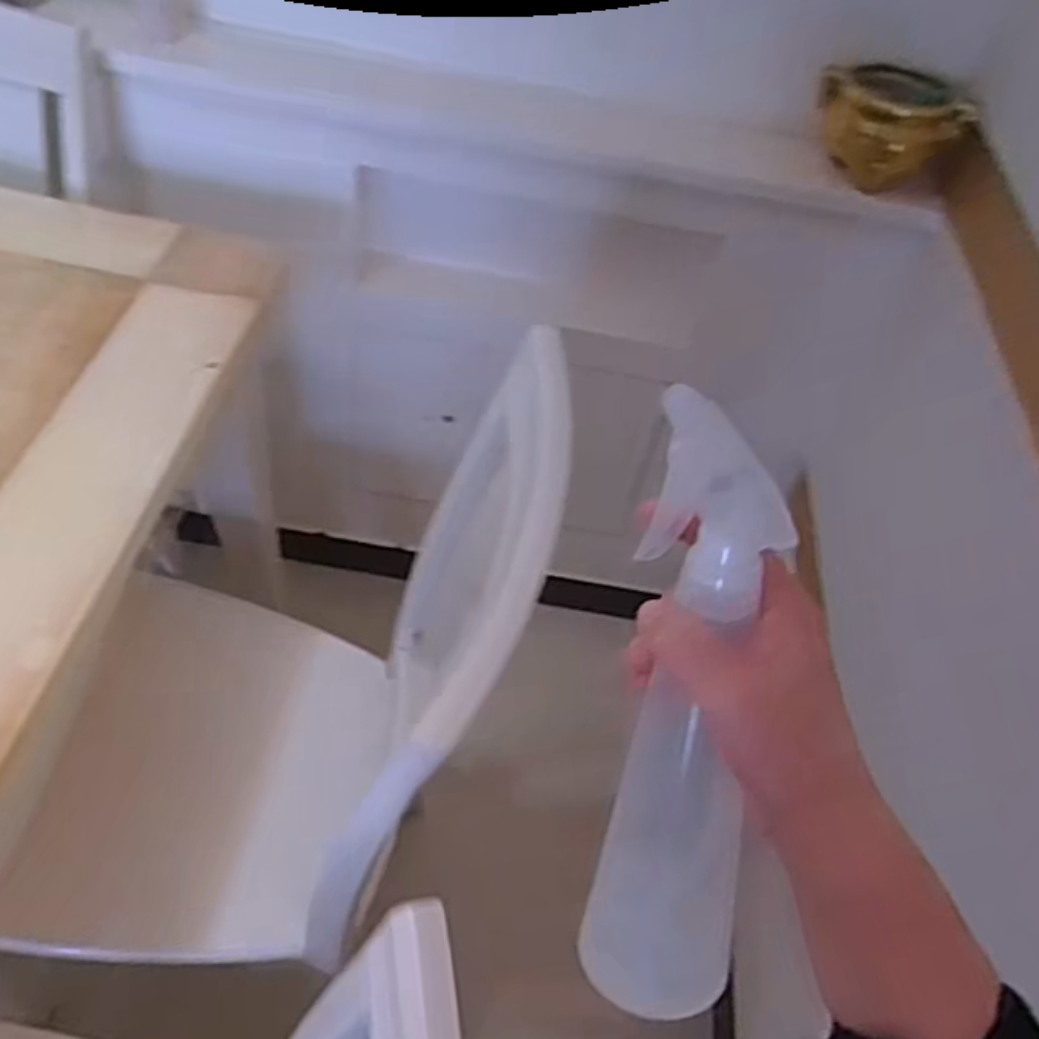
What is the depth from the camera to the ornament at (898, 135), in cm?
114.2
